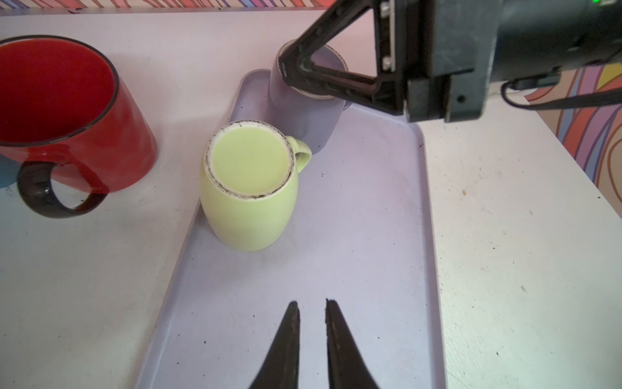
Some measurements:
<question>Farther one, pixel column 424, row 195 or the red mug located at column 128, row 151?</question>
<answer>pixel column 424, row 195</answer>
<question>In terms of depth, which comes first from the camera: the pale green mug located at column 248, row 219 or the lavender tray located at column 370, row 236?</question>
<answer>the pale green mug</answer>
<question>i need the depth for the white table located at column 504, row 236
Measure in cm.</question>
<answer>31.4 centimeters</answer>
<question>How far away from the viewer does pixel column 181, row 355 sit? Measure in cm.</question>
<answer>17.8 centimeters</answer>
<question>Checking: how far is pixel column 358, row 280 from my camera right now? Measure in cm.</question>
<answer>23.7 centimeters</answer>
